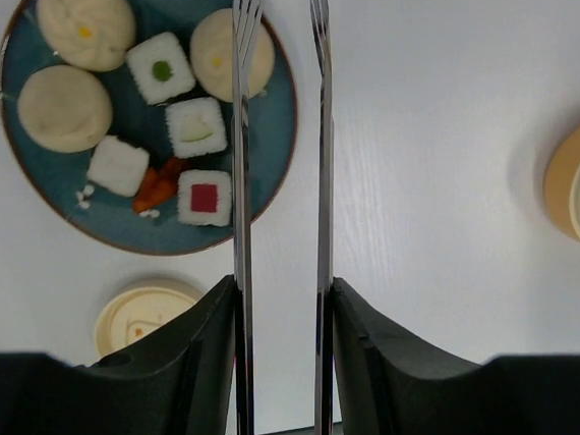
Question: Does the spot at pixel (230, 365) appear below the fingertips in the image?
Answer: yes

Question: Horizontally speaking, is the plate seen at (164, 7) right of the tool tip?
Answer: no

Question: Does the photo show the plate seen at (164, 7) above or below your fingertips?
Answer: above

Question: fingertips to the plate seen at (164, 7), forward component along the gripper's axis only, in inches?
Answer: about 8.5 inches

